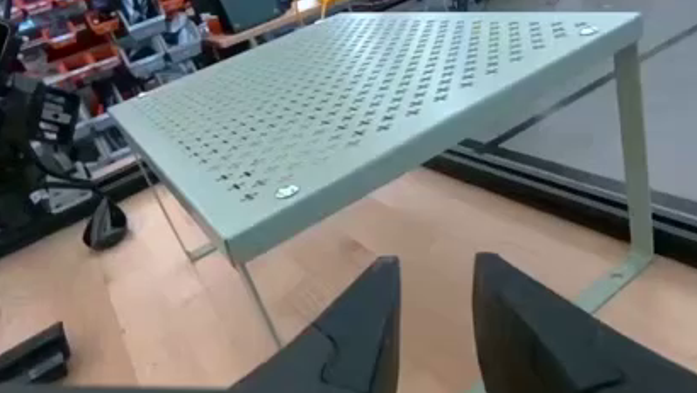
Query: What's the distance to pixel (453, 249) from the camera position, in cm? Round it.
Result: 41 cm
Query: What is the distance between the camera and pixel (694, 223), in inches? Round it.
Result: 13 in
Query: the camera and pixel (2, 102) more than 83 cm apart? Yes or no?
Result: no
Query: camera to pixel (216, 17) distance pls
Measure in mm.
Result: 2450 mm
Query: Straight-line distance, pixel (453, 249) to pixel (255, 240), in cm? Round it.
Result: 24 cm
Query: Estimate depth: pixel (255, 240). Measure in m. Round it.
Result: 0.19 m
